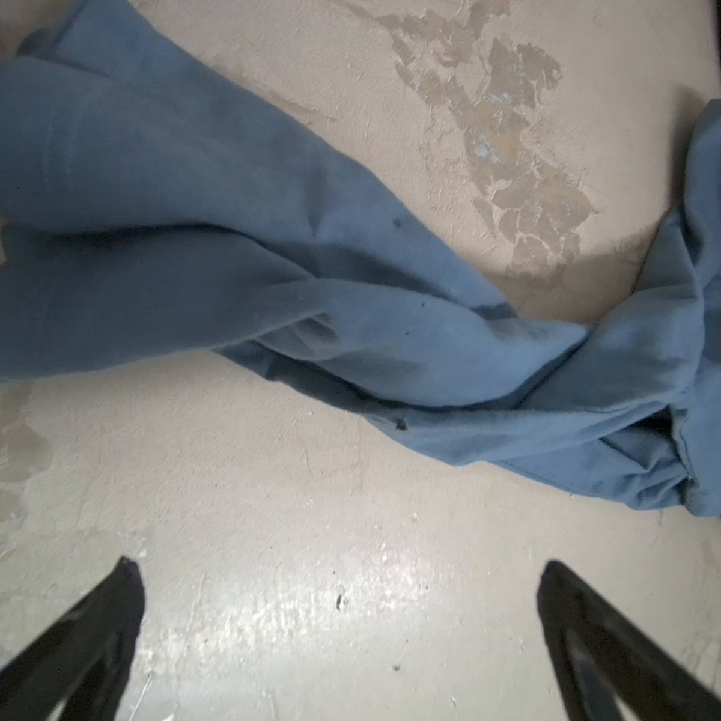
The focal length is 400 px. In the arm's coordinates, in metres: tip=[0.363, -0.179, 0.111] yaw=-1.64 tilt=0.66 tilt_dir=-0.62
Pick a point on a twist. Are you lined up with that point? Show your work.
Twist: pixel (553, 351)
Where the gripper would land if it went straight down: (258, 486)
Gap right in the picture ≈ 0.134 m
Gap up in the picture ≈ 0.058 m
Picture right, in the arm's axes = (cos(yaw), sin(yaw)) = (cos(-1.64), sin(-1.64)) = (-0.069, -0.998)
Picture up, in the arm's axes = (-sin(yaw), cos(yaw)) = (0.998, -0.069)
Move = gap right × picture right + gap up × picture up = 0.134 × (-0.069, -0.998) + 0.058 × (0.998, -0.069) = (0.049, -0.138) m
Target = tip + move = (0.363, -0.179) + (0.049, -0.138) = (0.412, -0.317) m
Distance to move = √(0.049² + (-0.138)²) = 0.146 m
Lined up (within 0.02 m)? 0.146 ≥ 0.02, so no
